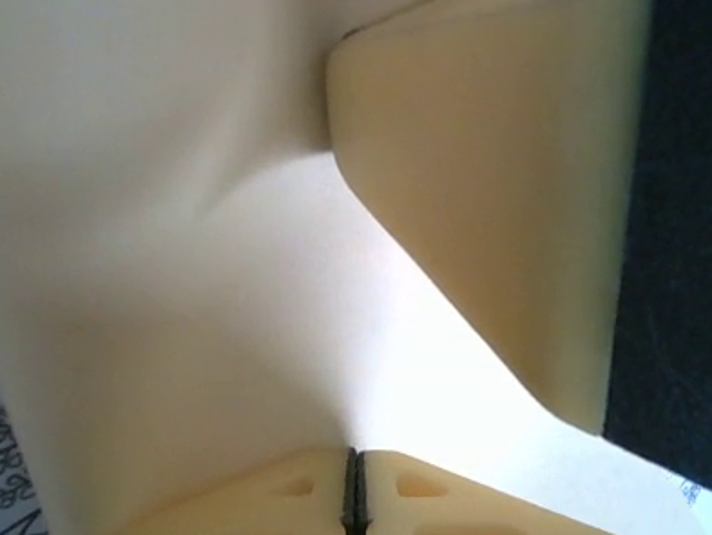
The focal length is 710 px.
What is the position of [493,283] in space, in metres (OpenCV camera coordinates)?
(0.011, 0.001, 0.058)

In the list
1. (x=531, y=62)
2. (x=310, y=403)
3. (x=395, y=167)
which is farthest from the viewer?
(x=310, y=403)

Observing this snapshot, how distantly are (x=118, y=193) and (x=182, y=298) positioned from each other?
0.044ft

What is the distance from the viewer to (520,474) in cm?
12.5

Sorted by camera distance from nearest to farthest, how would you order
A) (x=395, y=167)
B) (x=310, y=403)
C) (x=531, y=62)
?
(x=531, y=62) → (x=395, y=167) → (x=310, y=403)

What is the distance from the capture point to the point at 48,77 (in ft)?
0.191

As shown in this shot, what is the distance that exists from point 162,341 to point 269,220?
1.7cm

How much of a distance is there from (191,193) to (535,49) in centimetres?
3.8

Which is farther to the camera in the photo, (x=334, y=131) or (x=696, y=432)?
(x=334, y=131)

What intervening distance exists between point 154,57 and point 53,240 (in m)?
0.019

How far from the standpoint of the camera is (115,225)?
2.60 inches

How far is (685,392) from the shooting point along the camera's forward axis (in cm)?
5.0

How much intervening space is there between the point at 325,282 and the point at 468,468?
0.048 meters

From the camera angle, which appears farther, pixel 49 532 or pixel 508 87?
pixel 49 532

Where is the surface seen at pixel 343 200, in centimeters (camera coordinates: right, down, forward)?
(-0.2, -0.8, 8.2)

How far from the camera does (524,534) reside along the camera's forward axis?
70 millimetres

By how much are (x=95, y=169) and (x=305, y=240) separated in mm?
26

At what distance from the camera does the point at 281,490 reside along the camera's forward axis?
0.079 metres

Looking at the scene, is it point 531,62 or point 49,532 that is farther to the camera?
point 49,532

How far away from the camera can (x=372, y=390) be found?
0.312 ft

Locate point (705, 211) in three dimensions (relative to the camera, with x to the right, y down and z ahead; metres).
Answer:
(0.022, -0.004, 0.044)

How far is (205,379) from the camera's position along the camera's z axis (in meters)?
0.078

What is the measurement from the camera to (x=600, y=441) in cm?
14.0
